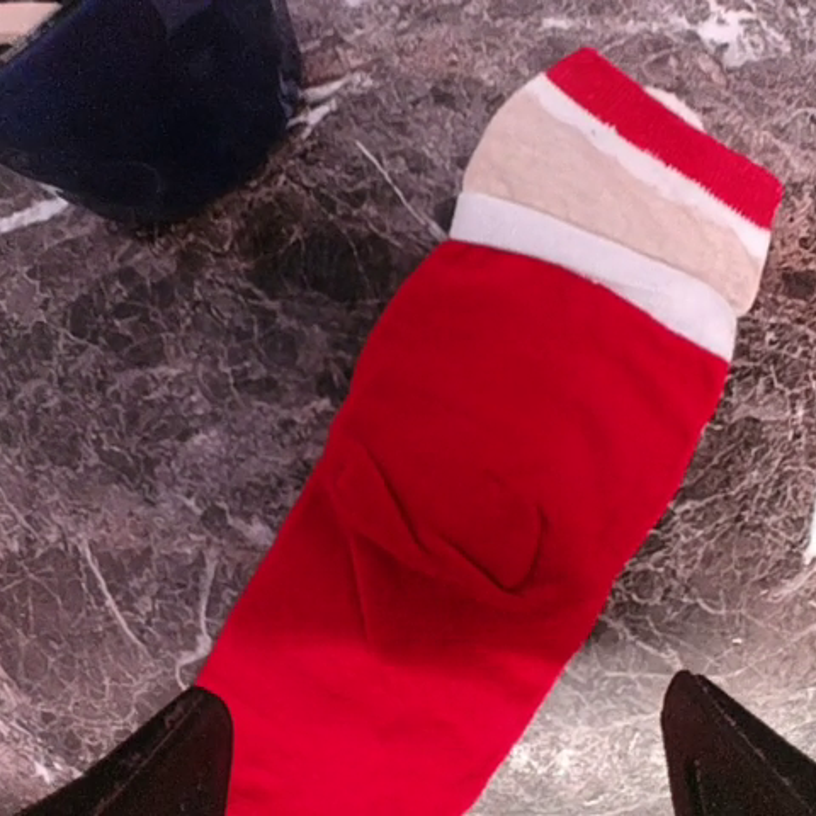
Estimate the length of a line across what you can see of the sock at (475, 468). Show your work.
True size ≈ 7.5 cm
Edge pixels: (348, 397), (630, 556)
Size in pixels = √((630 − 348)² + (556 − 397)²) = 324 px
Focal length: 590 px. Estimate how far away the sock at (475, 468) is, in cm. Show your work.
Depth = focal length × true size / size in pixels = 590 × 7.5 / 324 = 13.7 cm
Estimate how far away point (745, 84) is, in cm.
14.1
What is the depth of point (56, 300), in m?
0.154
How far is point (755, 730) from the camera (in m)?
0.065
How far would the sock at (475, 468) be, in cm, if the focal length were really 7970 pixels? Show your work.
Depth = focal length × true size / size in pixels = 7970 × 7.5 / 324 = 184.5 cm
